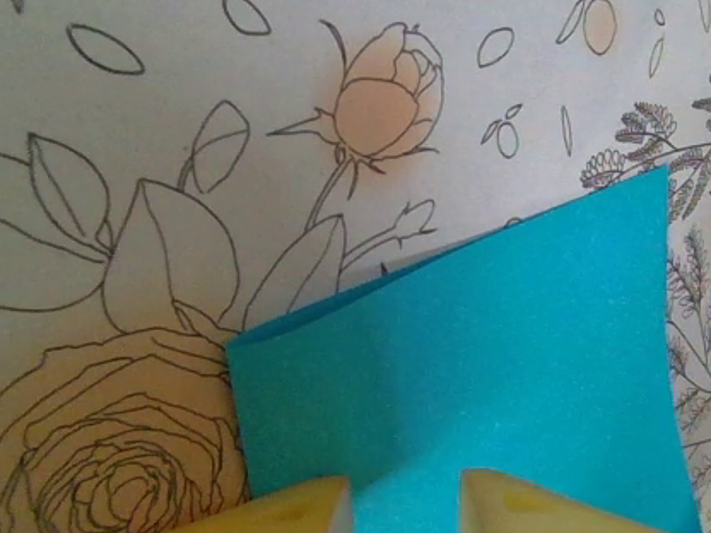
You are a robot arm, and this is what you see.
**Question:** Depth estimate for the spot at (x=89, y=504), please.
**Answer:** That's 0.074 metres.

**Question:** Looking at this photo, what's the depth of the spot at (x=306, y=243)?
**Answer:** Somewhere near 0.083 metres.

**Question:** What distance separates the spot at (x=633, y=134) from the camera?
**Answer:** It's about 0.121 metres away.

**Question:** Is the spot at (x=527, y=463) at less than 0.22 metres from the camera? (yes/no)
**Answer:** Yes

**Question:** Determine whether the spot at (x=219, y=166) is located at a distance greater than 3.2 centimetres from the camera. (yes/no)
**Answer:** Yes

